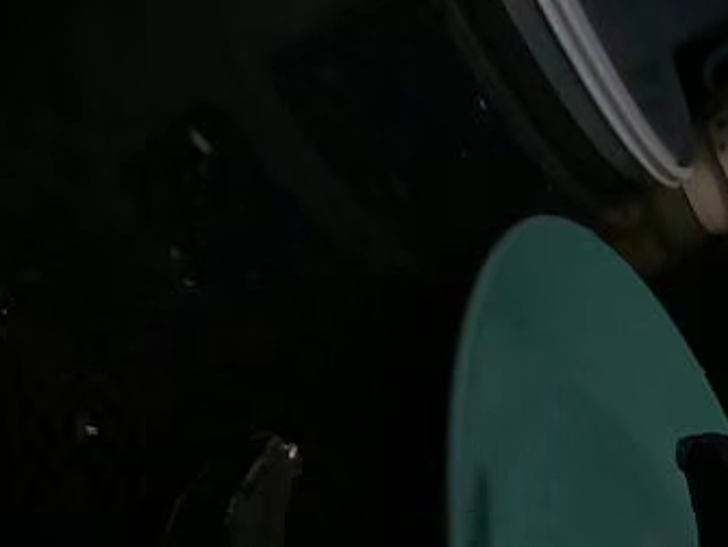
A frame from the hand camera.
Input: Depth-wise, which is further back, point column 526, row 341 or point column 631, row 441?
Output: Point column 631, row 441
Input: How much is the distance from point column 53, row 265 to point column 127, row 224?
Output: 16 mm
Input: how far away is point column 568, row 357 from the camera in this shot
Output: 217 mm
